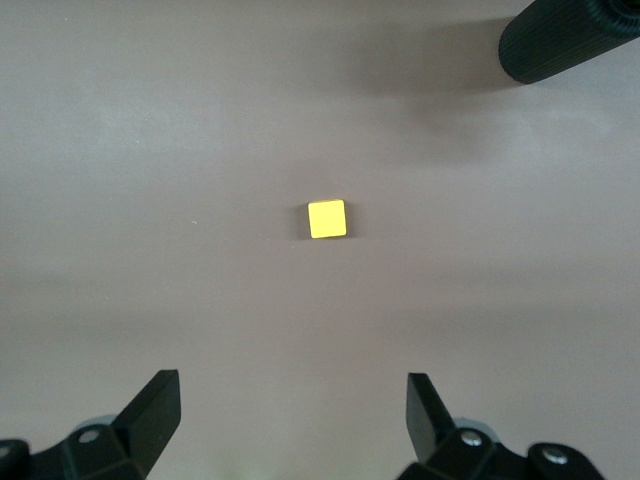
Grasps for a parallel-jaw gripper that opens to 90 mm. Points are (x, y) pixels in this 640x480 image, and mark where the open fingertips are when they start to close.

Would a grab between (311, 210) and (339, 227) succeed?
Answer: No

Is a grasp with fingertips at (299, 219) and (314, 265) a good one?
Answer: No

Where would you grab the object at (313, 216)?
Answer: [[303, 219], [350, 214]]

